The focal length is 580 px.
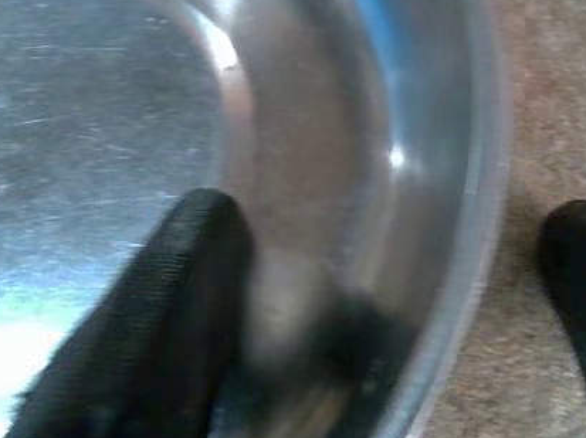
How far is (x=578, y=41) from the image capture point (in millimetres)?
113

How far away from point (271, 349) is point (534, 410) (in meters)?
0.043

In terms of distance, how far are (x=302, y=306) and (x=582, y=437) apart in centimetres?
4.8

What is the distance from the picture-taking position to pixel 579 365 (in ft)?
0.282

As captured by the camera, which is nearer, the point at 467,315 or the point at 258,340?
the point at 467,315

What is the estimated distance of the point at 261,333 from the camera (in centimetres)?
10.1

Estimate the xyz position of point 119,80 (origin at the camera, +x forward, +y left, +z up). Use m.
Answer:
(0.122, 0.036, 0.029)

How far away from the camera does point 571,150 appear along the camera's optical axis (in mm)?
105

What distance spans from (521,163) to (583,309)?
0.033m

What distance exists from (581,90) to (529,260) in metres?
0.038

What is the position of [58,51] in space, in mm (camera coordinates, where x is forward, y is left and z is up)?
(127, 51, 36)

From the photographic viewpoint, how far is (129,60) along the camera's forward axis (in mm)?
123

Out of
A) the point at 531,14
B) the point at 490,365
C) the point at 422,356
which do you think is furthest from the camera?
the point at 531,14

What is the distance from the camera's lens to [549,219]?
0.092 meters

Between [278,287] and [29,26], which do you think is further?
[29,26]

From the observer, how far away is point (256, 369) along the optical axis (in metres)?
0.098

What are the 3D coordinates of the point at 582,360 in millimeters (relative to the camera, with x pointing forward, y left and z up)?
(85, -43, -21)

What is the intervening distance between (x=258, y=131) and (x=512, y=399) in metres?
0.067

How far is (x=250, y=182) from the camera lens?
112mm

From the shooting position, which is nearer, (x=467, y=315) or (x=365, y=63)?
(x=467, y=315)

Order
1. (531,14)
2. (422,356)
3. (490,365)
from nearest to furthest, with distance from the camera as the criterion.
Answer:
(422,356) < (490,365) < (531,14)

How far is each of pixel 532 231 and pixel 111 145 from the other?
3.26 inches

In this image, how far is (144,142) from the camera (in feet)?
0.383
